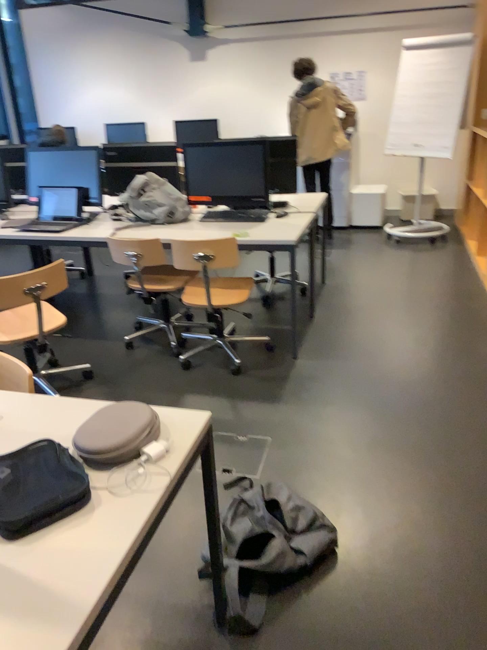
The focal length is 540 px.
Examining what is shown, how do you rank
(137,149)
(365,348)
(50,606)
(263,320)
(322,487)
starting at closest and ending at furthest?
(50,606), (322,487), (365,348), (263,320), (137,149)

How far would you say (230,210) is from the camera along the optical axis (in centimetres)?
356

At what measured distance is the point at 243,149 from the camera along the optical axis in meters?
3.41

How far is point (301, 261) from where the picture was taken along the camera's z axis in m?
3.32

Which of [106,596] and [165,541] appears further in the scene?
[165,541]

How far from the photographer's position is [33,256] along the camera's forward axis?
4.41 metres

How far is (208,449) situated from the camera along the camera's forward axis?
1.39m

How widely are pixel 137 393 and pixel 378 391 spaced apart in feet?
4.19

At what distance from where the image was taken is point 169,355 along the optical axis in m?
3.35

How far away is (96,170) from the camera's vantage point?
13.0 ft

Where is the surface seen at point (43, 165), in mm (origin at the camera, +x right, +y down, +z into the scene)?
(-1370, -1050, 3705)

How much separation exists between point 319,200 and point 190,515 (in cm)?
266

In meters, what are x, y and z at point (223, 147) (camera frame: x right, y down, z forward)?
(-0.12, -1.08, 3.41)

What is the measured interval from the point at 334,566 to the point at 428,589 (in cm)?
30

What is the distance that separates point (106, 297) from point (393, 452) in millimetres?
2774

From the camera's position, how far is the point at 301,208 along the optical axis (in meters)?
3.61

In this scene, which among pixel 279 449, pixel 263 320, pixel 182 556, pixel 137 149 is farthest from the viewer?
pixel 137 149

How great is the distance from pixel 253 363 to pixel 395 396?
2.77 ft

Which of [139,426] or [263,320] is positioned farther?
[263,320]

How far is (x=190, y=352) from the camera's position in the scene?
3.33 meters

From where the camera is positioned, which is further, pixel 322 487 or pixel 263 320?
pixel 263 320

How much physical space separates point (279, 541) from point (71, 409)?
876 millimetres

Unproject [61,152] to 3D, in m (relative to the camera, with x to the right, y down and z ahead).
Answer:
(-1.25, -1.14, 3.72)
